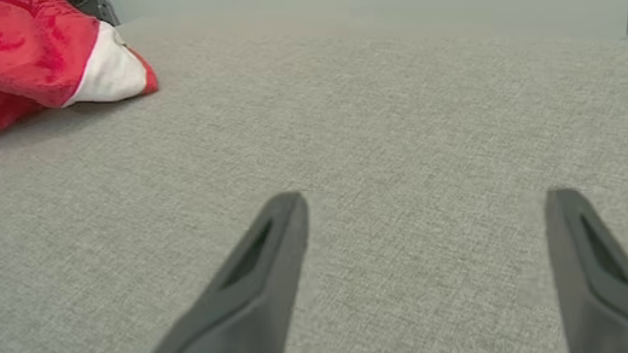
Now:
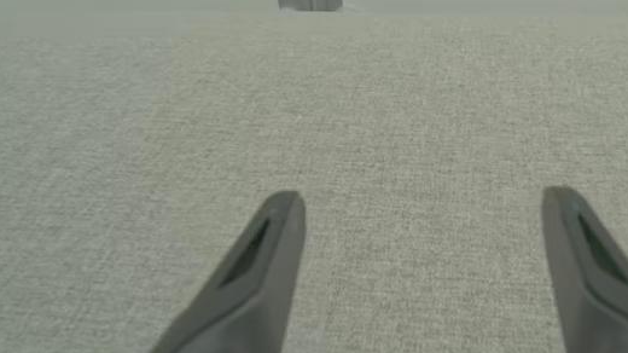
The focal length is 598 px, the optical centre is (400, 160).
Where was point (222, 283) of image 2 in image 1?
on the gripper
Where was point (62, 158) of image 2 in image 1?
[589, 173]
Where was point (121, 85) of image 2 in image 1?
[607, 108]
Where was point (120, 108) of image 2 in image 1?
[619, 131]
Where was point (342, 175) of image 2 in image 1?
out of view
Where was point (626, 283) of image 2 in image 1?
on the gripper
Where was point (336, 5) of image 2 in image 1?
out of view
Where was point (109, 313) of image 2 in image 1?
out of view
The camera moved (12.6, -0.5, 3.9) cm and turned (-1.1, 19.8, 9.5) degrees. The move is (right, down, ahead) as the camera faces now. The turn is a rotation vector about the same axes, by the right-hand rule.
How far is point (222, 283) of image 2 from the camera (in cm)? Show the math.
In image 1: it moves with the camera, so can't triangulate
Depth ~ 8.5 cm
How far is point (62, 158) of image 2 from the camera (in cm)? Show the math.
In image 1: (589, 173)
Lens distortion: small
Corrected for the turn = (589, 173) rotated by (1.1, -19.8, -9.5) degrees = (376, 148)
Disparity in x = 376 - 62 = 314 px
Pixels from centre = 376 - 400 = -24 px
Depth = (focal length * move right - pixels from centre * move ahead) / disparity = (598 * 12.6 - (-24) * 3.9) / 314 = (7534.8 - (-93.6)) / 314 = 7628.4 / 314 = 24.3 cm
